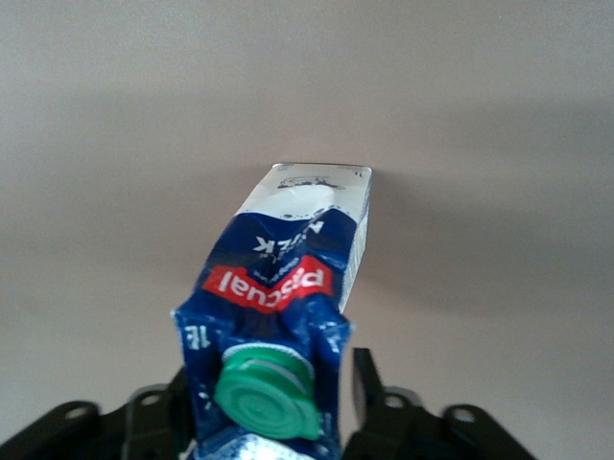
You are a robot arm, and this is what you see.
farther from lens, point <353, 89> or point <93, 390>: point <93, 390>
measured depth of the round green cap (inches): 4
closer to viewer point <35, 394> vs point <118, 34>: point <118, 34>
